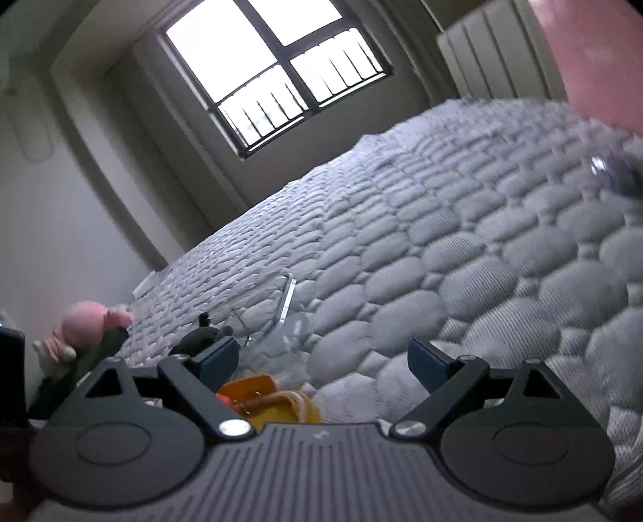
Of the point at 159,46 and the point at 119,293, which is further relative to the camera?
the point at 159,46

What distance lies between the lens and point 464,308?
0.227 meters

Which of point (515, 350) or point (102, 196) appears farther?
point (102, 196)

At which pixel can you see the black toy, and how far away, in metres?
(197, 337), 0.327 metres

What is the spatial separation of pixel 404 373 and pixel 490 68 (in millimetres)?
1099

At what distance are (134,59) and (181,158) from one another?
1.062 meters

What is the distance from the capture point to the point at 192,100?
1928mm

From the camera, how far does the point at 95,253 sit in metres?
1.330

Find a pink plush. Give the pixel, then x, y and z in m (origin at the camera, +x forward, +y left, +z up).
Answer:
(84, 325), at (0.846, 0.882, -0.206)

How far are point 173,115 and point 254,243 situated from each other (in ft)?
6.064

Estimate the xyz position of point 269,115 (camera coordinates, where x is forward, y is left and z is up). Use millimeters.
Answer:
(2060, 401, 1192)

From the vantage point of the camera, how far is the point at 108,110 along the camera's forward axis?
1.635m

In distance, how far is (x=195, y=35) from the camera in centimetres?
172.9

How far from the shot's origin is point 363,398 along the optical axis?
8.24 inches

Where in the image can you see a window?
(273, 72)

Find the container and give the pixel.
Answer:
[287, 305]

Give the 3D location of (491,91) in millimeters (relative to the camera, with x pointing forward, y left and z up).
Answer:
(835, -637, 671)

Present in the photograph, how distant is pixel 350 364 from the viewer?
249 millimetres

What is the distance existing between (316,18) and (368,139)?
4.716ft

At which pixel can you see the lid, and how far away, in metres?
[249, 388], 0.274 metres

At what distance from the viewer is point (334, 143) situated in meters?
2.034

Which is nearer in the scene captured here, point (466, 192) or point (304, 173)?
point (466, 192)
